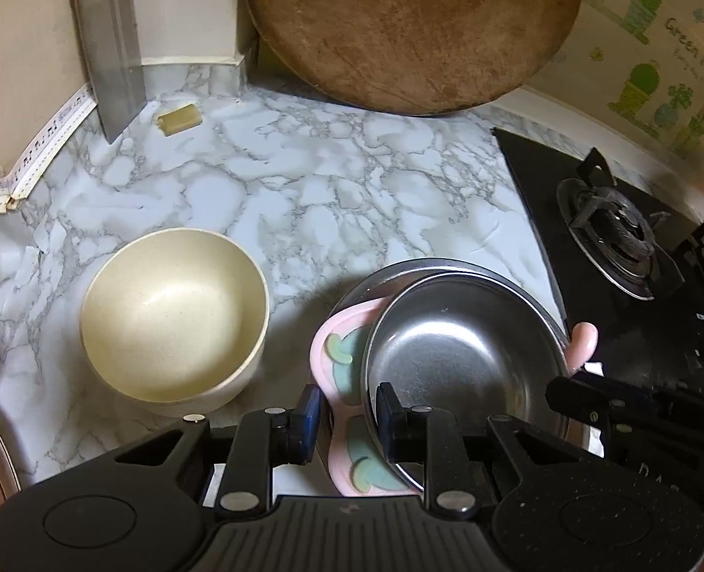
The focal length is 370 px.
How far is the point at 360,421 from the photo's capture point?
0.15 meters

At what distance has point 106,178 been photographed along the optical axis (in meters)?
0.31

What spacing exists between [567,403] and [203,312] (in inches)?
9.39

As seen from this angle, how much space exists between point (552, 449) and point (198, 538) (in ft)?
0.26

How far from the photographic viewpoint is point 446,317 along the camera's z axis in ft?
0.69

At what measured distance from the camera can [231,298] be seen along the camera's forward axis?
0.789 ft

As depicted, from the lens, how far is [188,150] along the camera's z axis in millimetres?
347

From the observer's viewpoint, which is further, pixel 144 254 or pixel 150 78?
pixel 150 78

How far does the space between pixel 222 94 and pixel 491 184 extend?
353 mm

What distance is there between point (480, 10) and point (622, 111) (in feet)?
1.42

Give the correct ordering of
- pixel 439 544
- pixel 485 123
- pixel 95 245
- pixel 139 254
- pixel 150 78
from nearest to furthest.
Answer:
pixel 439 544, pixel 139 254, pixel 95 245, pixel 150 78, pixel 485 123

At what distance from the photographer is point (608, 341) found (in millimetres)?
314

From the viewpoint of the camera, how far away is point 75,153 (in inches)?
11.07

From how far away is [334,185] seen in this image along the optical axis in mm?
354

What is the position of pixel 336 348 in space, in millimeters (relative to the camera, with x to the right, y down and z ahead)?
(-7, 28, 166)

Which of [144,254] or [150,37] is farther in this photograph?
[150,37]

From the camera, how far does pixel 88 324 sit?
17.8 centimetres

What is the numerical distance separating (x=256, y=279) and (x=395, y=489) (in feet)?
0.46

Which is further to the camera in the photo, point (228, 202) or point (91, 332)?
point (228, 202)

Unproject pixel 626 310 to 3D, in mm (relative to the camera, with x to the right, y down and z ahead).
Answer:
(325, 24, 347)

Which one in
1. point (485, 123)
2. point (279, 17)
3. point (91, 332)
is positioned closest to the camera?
point (91, 332)

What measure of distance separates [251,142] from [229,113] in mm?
72

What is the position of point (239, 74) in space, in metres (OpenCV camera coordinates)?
(-0.135, -0.258, 0.379)
